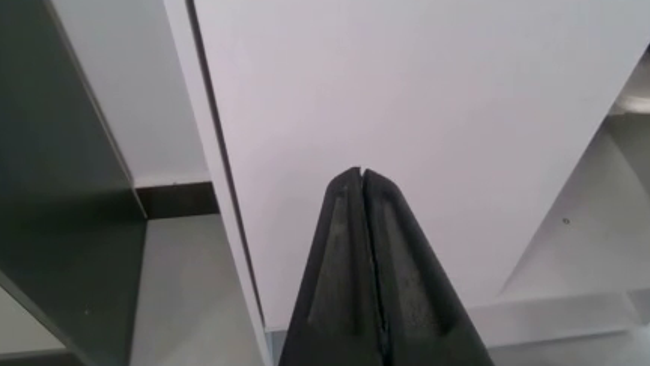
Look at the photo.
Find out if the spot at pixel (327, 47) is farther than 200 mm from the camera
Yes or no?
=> yes
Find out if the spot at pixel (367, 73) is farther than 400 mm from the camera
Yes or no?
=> no
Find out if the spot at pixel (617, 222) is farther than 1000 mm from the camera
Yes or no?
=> no
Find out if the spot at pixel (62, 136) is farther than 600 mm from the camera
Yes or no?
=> no
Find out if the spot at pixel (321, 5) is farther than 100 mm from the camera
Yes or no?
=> yes
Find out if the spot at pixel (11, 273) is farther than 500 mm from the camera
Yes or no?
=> no
